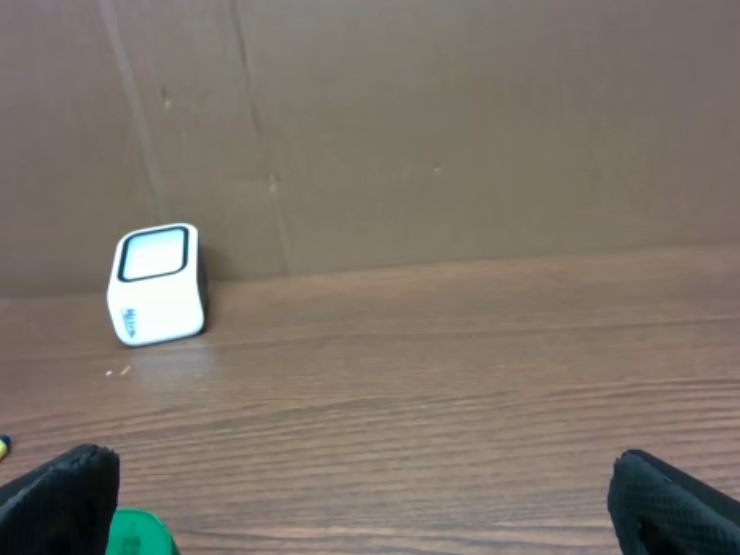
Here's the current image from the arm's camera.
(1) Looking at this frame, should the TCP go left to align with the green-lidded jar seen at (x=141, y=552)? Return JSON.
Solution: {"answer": true}
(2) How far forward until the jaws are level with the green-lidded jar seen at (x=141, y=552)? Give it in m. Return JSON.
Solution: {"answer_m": 0.070}
